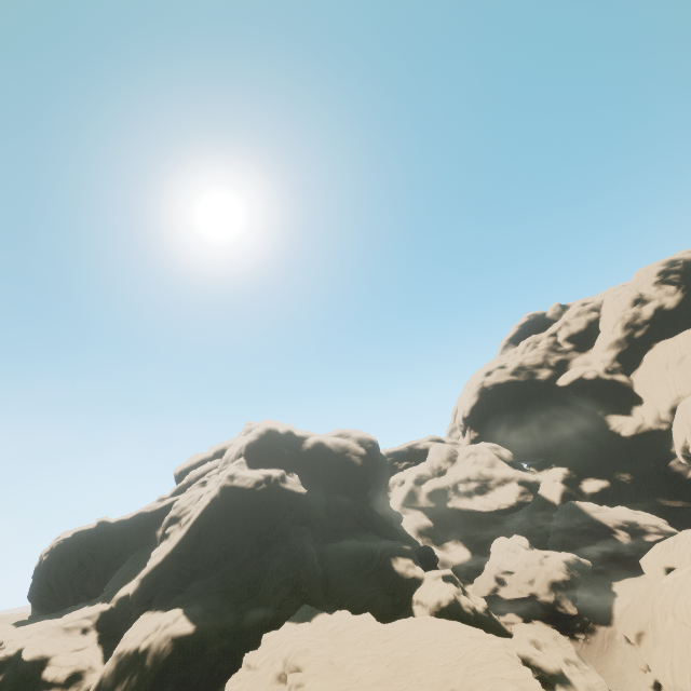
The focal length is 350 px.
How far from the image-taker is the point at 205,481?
65.2 m

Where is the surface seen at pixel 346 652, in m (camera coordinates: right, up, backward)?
(0.05, -26.70, -30.03)

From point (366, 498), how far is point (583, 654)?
36.4m

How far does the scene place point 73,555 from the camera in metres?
58.1

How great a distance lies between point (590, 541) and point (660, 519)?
15.6 meters

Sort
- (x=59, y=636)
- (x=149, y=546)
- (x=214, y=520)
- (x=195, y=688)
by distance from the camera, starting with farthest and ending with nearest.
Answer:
(x=149, y=546), (x=214, y=520), (x=59, y=636), (x=195, y=688)

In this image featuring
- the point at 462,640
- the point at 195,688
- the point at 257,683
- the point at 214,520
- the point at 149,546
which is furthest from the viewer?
the point at 149,546

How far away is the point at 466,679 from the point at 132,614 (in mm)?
39298

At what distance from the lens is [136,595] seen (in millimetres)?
43875

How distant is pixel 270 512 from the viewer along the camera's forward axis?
2034 inches

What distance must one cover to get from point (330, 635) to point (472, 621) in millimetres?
18984

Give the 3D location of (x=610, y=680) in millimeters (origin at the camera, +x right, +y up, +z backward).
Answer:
(29609, -37448, -38594)

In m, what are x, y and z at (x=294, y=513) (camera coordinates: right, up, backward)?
(-8.22, -26.89, -55.34)

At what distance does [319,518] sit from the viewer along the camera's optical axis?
58.1 m

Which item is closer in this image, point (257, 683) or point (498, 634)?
point (257, 683)

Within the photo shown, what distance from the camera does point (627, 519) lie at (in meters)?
67.1

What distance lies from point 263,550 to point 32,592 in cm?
4197

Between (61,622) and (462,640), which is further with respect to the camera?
(61,622)

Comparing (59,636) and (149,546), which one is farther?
(149,546)

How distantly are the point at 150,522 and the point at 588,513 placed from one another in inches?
3343

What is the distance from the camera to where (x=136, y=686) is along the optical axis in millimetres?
32406

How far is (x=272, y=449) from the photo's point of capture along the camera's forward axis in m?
69.4

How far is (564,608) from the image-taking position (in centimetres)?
4891
